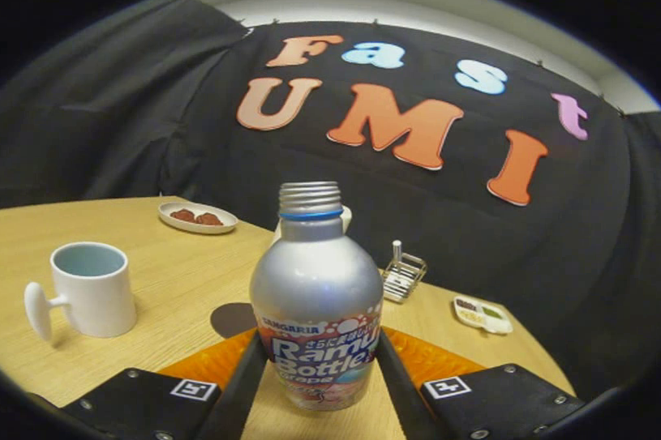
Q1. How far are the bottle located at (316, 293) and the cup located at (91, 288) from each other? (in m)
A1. Around 0.171 m.

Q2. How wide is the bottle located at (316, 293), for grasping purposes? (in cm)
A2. Around 5.8 cm.

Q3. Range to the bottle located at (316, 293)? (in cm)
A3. Around 10.1 cm.

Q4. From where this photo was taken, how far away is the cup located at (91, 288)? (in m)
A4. Around 0.141 m.

